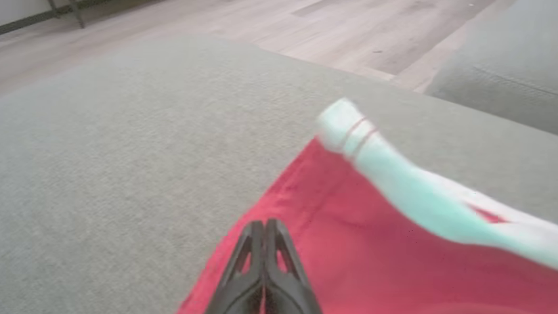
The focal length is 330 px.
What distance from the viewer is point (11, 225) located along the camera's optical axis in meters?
0.21

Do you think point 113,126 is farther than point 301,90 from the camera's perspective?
No

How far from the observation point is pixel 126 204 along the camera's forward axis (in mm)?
218

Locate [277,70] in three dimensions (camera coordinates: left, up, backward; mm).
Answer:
(3, 94, -387)

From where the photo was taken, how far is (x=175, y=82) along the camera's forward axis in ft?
1.21

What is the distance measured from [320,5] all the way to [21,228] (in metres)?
1.91

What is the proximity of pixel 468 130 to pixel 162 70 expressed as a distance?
1.054 ft

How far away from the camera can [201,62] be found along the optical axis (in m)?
0.41

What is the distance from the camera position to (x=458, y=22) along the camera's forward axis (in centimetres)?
161.6

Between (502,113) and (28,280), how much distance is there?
531mm

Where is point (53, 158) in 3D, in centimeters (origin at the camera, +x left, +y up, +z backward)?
(18.7, 0.0, -26.8)

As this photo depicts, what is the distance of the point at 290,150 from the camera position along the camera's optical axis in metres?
0.26

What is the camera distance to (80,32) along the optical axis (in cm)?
170.4

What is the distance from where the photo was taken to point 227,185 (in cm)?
22.6

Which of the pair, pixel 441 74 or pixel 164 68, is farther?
pixel 441 74

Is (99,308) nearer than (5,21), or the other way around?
(99,308)

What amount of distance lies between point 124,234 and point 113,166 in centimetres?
7.5
